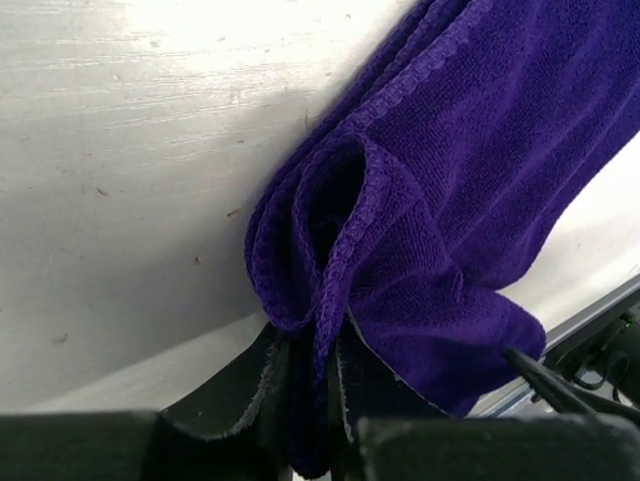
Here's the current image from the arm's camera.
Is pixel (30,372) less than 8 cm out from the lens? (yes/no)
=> No.
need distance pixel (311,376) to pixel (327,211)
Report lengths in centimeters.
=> I'd say 4.3 cm.
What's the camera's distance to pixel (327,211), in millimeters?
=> Roughly 129 mm from the viewpoint.
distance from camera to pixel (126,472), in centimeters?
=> 4.4 cm from the camera.
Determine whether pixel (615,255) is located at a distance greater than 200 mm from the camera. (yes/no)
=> Yes.
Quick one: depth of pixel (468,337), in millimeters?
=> Its depth is about 185 mm.
